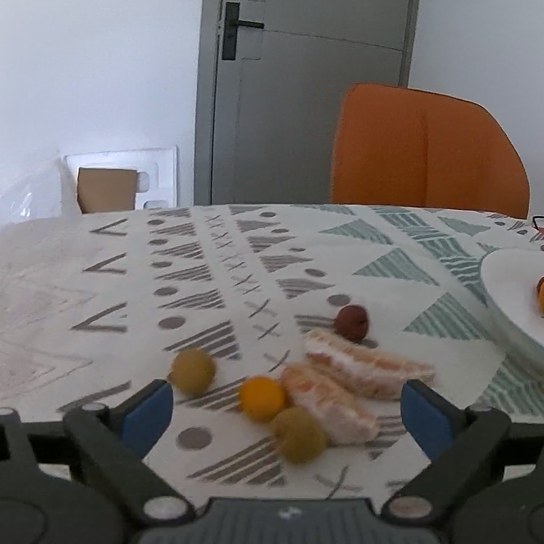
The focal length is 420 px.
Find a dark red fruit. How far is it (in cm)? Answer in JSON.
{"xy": [351, 322], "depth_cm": 28.3}
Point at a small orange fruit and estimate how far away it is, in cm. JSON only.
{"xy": [261, 398], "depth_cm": 21.3}
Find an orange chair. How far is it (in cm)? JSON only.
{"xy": [428, 159], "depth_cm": 80.3}
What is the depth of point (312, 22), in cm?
140.6
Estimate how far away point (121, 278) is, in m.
0.327
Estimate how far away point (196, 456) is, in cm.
19.4
